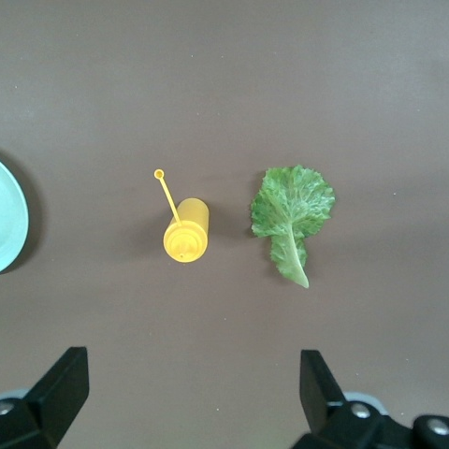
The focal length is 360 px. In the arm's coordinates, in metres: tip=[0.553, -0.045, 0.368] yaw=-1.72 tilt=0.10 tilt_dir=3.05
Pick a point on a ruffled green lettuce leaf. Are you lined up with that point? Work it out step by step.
Ruffled green lettuce leaf: at (292, 211)
Spot straight below the gripper: (207, 233)
Error right in the image ~ 0.116 m
Error up in the image ~ 0.002 m
Image right, in the arm's axes = (cos(yaw), sin(yaw)) = (cos(-1.72), sin(-1.72)) = (-0.149, -0.989)
Image up, in the arm's axes = (-sin(yaw), cos(yaw)) = (0.989, -0.149)
Move = error right * image right + error up * image up = 0.116 * (-0.149, -0.989) + 0.002 * (0.989, -0.149) = (-0.015, -0.115) m
New position = tip + move = (0.553, -0.045) + (-0.015, -0.115) = (0.538, -0.160) m
Length of the move = sqrt((-0.015)**2 + (-0.115)**2) = 0.116 m
Lined up (within 0.02 m)? 0.116 >= 0.02, so no
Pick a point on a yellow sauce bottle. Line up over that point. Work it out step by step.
Yellow sauce bottle: at (187, 229)
Spot straight below the gripper: (207, 233)
Error right in the image ~ -0.021 m
Error up in the image ~ 0.009 m
Image right, in the arm's axes = (cos(yaw), sin(yaw)) = (cos(-1.72), sin(-1.72)) = (-0.149, -0.989)
Image up, in the arm's axes = (-sin(yaw), cos(yaw)) = (0.989, -0.149)
Move = error right * image right + error up * image up = -0.021 * (-0.149, -0.989) + 0.009 * (0.989, -0.149) = (0.012, 0.019) m
New position = tip + move = (0.553, -0.045) + (0.012, 0.019) = (0.565, -0.026) m
Length of the move = sqrt(0.012**2 + 0.019**2) = 0.022 m
Lined up already (within 0.02 m)? 0.022 >= 0.02, so no
